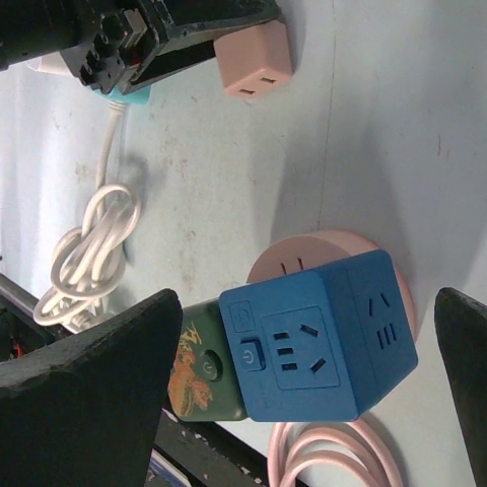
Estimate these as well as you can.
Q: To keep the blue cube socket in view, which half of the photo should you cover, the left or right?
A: left
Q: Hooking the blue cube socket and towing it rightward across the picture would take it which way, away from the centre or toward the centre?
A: away from the centre
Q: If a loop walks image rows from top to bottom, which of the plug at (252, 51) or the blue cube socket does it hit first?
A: the plug
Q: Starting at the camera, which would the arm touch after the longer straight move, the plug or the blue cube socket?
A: the plug
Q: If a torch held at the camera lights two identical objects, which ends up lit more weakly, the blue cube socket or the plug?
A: the plug
